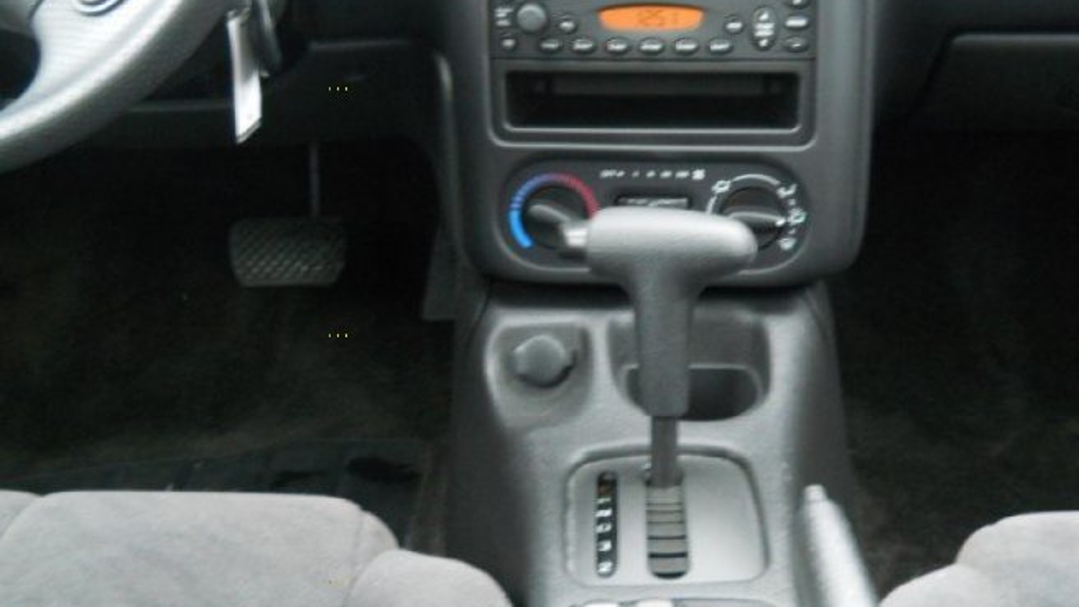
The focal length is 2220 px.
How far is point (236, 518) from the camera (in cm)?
124.6
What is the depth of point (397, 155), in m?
1.894
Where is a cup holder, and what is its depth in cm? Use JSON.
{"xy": [713, 390], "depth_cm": 145.7}
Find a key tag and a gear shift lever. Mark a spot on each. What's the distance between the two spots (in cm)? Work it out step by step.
Key tag: at (244, 71), depth ≈ 117.8 cm
Gear shift lever: at (660, 296), depth ≈ 123.8 cm
Gap across the image ≈ 25.1 cm
Depth gap = 123.8 − 117.8 = 6.0 cm
Straight-line distance = √(gap across the image² + depth gap²) = √(25.1² + 6.0²) = 25.8 cm
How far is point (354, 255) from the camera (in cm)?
189.3
